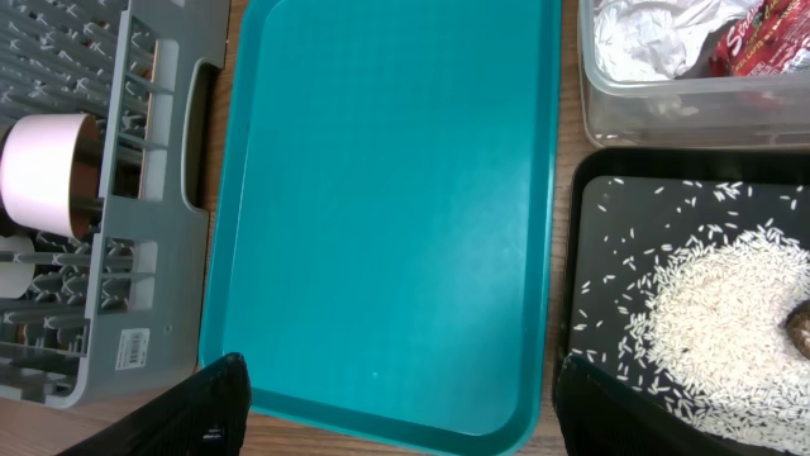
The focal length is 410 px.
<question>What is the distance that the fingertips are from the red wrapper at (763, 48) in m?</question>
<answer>about 0.330 meters</answer>
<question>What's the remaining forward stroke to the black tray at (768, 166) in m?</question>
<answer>about 0.184 meters</answer>
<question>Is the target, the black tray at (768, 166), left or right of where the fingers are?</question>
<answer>right</answer>
